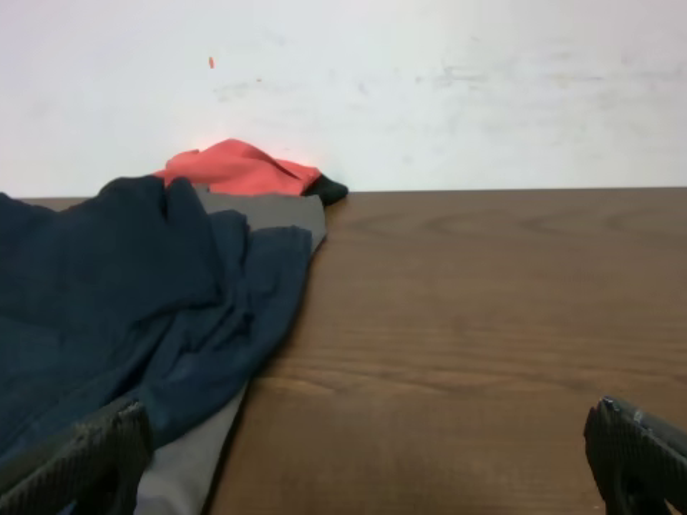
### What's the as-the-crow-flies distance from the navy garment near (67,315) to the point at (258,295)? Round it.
5 in

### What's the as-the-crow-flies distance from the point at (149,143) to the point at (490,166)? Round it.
17 in

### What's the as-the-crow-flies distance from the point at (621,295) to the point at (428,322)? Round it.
7 in

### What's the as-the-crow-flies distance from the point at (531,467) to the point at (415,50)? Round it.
17 in

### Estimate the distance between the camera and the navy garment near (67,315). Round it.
13 in

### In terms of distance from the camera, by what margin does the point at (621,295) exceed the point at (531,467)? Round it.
5 in

